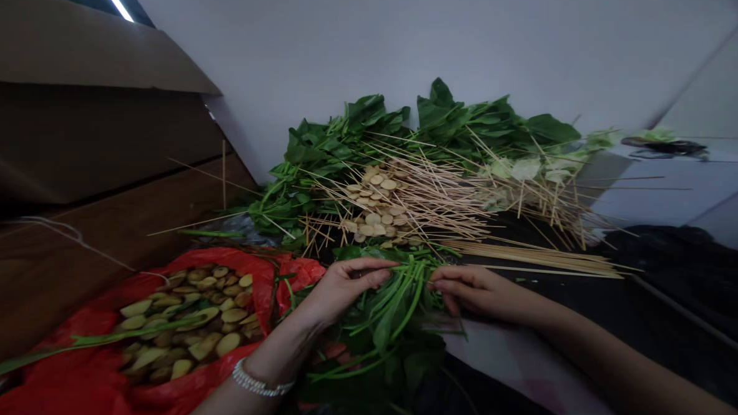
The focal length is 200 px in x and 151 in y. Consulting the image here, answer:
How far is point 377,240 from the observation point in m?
0.423

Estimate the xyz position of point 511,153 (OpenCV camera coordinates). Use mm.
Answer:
(349, -173, 447)

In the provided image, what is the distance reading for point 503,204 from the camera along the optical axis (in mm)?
520

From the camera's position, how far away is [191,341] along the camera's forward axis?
290 millimetres

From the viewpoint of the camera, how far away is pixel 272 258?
0.392 meters

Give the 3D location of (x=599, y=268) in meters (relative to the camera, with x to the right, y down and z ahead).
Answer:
(0.415, 0.146, 0.313)

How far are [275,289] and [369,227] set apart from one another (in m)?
0.209

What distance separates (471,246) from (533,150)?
1.005 feet

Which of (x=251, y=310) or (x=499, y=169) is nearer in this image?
(x=251, y=310)

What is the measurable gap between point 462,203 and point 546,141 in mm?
267

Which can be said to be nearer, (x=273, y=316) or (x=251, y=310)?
(x=273, y=316)

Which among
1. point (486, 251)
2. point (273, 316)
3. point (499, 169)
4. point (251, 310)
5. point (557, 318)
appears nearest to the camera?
point (557, 318)

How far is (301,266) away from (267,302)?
8.1cm

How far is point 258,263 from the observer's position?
0.384 meters

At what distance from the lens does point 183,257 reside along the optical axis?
40.4 centimetres

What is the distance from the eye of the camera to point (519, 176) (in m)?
0.417

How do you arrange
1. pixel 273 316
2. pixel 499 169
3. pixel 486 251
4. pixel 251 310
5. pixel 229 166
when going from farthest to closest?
pixel 229 166 → pixel 499 169 → pixel 486 251 → pixel 251 310 → pixel 273 316

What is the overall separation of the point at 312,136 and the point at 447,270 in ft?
1.504

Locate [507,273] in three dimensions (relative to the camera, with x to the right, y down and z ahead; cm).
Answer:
(25.0, 15.8, 32.9)

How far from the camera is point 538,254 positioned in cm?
35.6

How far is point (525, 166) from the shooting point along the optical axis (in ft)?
1.373

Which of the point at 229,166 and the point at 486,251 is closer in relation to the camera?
the point at 486,251

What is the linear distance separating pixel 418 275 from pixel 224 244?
41.0 centimetres
